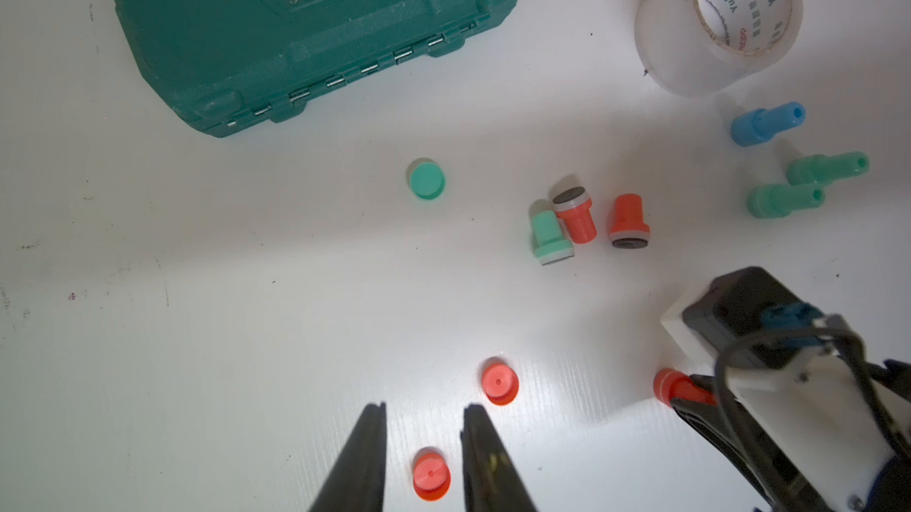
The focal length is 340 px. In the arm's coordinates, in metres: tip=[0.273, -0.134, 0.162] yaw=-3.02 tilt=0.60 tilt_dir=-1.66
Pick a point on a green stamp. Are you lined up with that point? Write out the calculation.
Green stamp: at (552, 234)
Where the gripper would land if lowered vertically: (395, 331)
Error right in the image ≈ 0.111 m
Error up in the image ≈ 0.065 m
Image right, in the arm's axes = (cos(yaw), sin(yaw)) = (cos(-3.02), sin(-3.02)) = (-0.993, -0.121)
Image up, in the arm's axes = (-sin(yaw), cos(yaw)) = (0.121, -0.993)
Move = error right × image right + error up × image up = 0.111 × (-0.993, -0.121) + 0.065 × (0.121, -0.993) = (-0.102, -0.078) m
New position = tip + move = (0.273, -0.134) + (-0.102, -0.078) = (0.171, -0.212) m
Distance to move = √((-0.102)² + (-0.078)²) = 0.128 m
Lined up (within 0.02 m)? 0.128 ≥ 0.02, so no
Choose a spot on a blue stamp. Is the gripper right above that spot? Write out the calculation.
Blue stamp: at (766, 121)
Where the gripper would land if lowered vertically: (395, 331)
Error right in the image ≈ 0.281 m
Error up in the image ≈ 0.148 m
Image right, in the arm's axes = (cos(yaw), sin(yaw)) = (cos(-3.02), sin(-3.02)) = (-0.993, -0.121)
Image up, in the arm's axes = (-sin(yaw), cos(yaw)) = (0.121, -0.993)
Move = error right × image right + error up × image up = 0.281 × (-0.993, -0.121) + 0.148 × (0.121, -0.993) = (-0.261, -0.181) m
New position = tip + move = (0.273, -0.134) + (-0.261, -0.181) = (0.012, -0.315) m
Distance to move = √((-0.261)² + (-0.181)²) = 0.318 m
Lined up (within 0.02 m)? 0.318 ≥ 0.02, so no
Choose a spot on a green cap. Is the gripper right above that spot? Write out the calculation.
Green cap: at (425, 179)
Where the gripper would land if lowered vertically: (395, 331)
Error right in the image ≈ 0.021 m
Error up in the image ≈ 0.103 m
Image right, in the arm's axes = (cos(yaw), sin(yaw)) = (cos(-3.02), sin(-3.02)) = (-0.993, -0.121)
Image up, in the arm's axes = (-sin(yaw), cos(yaw)) = (0.121, -0.993)
Move = error right × image right + error up × image up = 0.021 × (-0.993, -0.121) + 0.103 × (0.121, -0.993) = (-0.008, -0.105) m
New position = tip + move = (0.273, -0.134) + (-0.008, -0.105) = (0.265, -0.239) m
Distance to move = √((-0.008)² + (-0.105)²) = 0.105 m
Lined up (within 0.02 m)? 0.105 ≥ 0.02, so no
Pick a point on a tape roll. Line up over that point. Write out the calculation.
Tape roll: at (721, 9)
Where the gripper would land if lowered vertically: (395, 331)
Error right in the image ≈ 0.265 m
Error up in the image ≈ 0.243 m
Image right, in the arm's axes = (cos(yaw), sin(yaw)) = (cos(-3.02), sin(-3.02)) = (-0.993, -0.121)
Image up, in the arm's axes = (-sin(yaw), cos(yaw)) = (0.121, -0.993)
Move = error right × image right + error up × image up = 0.265 × (-0.993, -0.121) + 0.243 × (0.121, -0.993) = (-0.234, -0.273) m
New position = tip + move = (0.273, -0.134) + (-0.234, -0.273) = (0.039, -0.407) m
Distance to move = √((-0.234)² + (-0.273)²) = 0.360 m
Lined up already (within 0.02 m)? 0.360 ≥ 0.02, so no
